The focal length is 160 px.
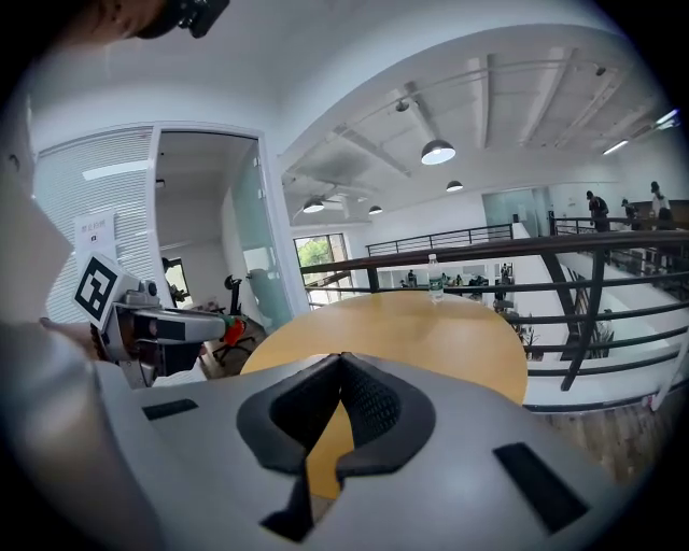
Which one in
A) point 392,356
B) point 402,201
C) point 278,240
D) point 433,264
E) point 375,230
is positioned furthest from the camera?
point 375,230

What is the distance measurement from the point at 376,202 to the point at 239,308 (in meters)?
6.133

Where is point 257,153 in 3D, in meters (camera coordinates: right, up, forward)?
(-0.828, 1.146, 1.245)

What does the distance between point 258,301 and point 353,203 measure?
3785mm

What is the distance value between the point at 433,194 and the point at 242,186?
5.764 meters

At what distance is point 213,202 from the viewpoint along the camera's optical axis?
3.005 metres

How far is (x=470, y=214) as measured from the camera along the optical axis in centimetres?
444.4

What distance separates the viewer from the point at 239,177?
1.596m

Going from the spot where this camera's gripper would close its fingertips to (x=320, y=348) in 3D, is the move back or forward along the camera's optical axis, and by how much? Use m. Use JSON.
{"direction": "forward", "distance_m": 0.458}

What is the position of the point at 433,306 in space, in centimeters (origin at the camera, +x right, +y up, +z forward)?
(40.9, -15.4, 68.3)

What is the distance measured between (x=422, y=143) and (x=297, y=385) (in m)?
5.333

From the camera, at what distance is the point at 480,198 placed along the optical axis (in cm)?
410.0

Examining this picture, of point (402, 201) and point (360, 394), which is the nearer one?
point (360, 394)

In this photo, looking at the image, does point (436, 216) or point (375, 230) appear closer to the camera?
point (436, 216)

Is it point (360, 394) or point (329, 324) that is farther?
point (329, 324)

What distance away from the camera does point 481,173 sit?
375.4 centimetres

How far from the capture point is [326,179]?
4.439m

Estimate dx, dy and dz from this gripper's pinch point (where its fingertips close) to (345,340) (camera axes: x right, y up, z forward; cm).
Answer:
(1.0, -20.4, 47.9)

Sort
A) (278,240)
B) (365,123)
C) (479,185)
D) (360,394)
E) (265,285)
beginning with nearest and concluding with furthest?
(360,394) → (278,240) → (265,285) → (365,123) → (479,185)

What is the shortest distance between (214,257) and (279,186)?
2.951m

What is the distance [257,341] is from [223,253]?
2.361 meters

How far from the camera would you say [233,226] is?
207.2cm

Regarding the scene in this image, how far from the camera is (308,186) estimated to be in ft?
14.499

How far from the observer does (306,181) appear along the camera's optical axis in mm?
4117

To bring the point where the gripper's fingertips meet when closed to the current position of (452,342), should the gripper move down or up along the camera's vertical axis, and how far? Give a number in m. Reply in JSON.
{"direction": "down", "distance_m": 0.161}

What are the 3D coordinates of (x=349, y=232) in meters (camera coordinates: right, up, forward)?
(0.213, 1.617, 6.504)

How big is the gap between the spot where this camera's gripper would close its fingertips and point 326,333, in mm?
606
